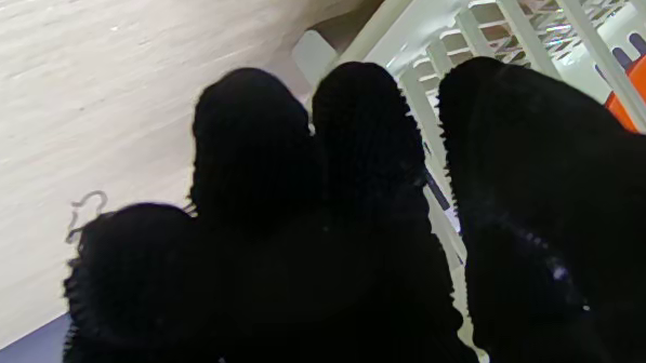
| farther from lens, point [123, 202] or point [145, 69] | Point [123, 202]. |
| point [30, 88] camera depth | 24 centimeters. |
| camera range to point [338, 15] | 33 centimeters. |
